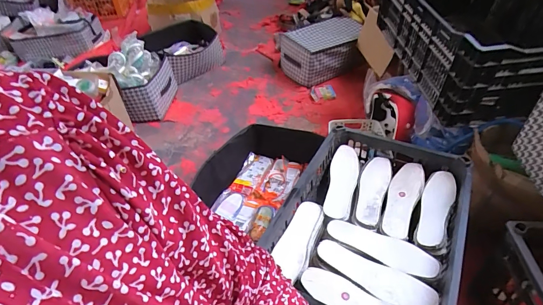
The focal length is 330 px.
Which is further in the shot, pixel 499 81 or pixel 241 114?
pixel 241 114

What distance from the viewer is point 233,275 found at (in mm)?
263

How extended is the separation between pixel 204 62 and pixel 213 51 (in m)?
0.082

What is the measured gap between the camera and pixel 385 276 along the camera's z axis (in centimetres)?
63.5

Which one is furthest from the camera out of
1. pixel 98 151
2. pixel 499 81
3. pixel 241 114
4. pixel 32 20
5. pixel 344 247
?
pixel 32 20

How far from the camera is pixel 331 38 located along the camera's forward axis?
1.603 meters

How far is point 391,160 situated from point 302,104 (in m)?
0.748

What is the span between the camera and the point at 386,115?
125.2cm

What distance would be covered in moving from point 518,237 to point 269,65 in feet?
5.157

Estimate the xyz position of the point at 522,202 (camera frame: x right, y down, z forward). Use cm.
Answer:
(56.3, 11.1, 74.4)

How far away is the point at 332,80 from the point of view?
1.641m

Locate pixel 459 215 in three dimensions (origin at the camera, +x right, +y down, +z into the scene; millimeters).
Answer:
(380, 128, 672)

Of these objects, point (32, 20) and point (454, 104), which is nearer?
point (454, 104)

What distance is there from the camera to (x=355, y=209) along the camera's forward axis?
76.8 centimetres

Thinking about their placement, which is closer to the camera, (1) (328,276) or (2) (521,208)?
(1) (328,276)

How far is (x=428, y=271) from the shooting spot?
2.078 ft

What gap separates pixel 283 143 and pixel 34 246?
0.978 metres

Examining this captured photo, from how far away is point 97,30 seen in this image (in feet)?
7.848

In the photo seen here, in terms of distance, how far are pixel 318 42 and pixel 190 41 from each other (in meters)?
1.000

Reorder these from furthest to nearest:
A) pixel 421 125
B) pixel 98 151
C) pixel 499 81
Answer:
pixel 421 125 → pixel 499 81 → pixel 98 151

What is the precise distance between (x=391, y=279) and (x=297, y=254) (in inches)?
7.22

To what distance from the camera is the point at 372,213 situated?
0.761 meters

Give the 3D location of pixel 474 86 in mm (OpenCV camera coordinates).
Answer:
(474, -155, 774)
